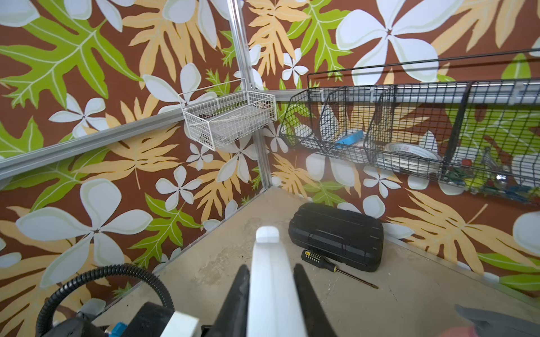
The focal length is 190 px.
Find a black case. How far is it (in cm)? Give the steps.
Position in the image: (342, 234)
Opposite edges: (329, 258), (347, 210)
Span in pixels = √((347 - 329)² + (258 - 210)²) = 51 px
Real span ≈ 14.1 cm
Distance = focal length · real span / span in pixels = 190 · 14.1 / 51 = 52.5 cm
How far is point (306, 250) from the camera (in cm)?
54.4
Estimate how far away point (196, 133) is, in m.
0.57
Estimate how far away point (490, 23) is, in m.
0.30
